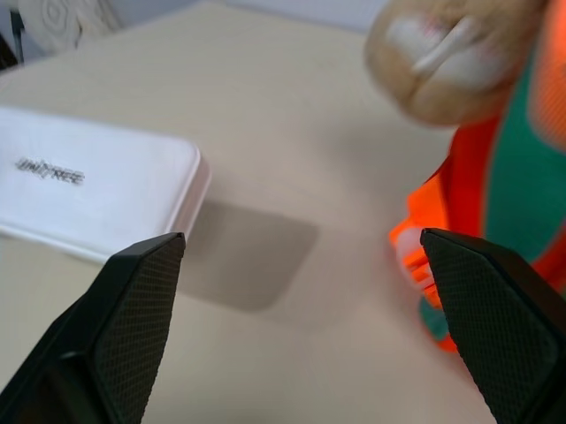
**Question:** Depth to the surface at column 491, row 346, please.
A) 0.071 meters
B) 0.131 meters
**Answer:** A)

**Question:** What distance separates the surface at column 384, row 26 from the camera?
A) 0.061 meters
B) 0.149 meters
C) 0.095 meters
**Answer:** B)

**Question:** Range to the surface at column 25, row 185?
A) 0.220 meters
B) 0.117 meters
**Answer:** A)

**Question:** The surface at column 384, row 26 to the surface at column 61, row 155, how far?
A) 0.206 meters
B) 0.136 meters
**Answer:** A)

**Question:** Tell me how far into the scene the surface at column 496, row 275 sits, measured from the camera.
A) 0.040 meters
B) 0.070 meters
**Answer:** B)

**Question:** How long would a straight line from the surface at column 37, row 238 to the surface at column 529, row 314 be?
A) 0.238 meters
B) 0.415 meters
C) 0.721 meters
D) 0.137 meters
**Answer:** A)

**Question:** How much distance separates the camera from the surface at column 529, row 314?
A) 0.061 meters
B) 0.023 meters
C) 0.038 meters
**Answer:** A)

